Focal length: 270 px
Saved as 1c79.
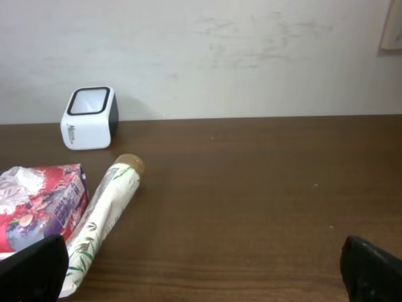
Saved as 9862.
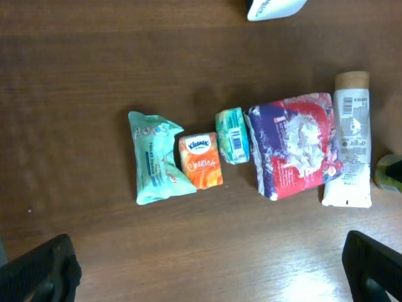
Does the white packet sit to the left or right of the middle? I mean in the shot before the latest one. Left.
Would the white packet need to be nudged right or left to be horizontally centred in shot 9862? Left.
